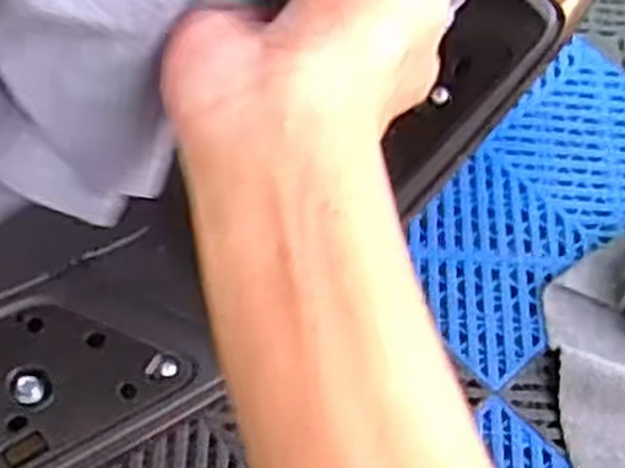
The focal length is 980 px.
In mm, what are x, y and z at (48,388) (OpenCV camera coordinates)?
(-142, 84, 536)

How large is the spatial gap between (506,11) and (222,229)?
0.23m

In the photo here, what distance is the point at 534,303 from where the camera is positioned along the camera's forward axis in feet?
2.92

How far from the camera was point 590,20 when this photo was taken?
1085 mm

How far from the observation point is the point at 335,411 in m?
0.26

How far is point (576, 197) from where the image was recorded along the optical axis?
0.96m

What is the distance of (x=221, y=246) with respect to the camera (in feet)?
0.92

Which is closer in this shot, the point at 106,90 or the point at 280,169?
the point at 280,169

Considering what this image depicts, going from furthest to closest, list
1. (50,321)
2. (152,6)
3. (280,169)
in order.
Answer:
1. (50,321)
2. (152,6)
3. (280,169)

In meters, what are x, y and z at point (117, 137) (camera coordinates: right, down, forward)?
(-0.064, -0.031, 0.331)

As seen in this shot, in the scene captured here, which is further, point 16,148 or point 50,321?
point 50,321

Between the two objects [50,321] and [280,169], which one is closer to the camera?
[280,169]

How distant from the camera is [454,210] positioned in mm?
939

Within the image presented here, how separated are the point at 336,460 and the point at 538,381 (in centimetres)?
62.3

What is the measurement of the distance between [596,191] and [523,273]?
133 mm

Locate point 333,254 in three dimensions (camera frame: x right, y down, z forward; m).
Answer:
(0.006, 0.006, 0.267)

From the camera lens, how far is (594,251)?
90.3cm

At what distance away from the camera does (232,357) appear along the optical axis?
27.9cm

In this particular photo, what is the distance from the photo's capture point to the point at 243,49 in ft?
0.94

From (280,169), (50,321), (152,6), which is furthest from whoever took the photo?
(50,321)

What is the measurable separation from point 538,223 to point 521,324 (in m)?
0.11

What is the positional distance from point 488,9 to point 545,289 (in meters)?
0.49
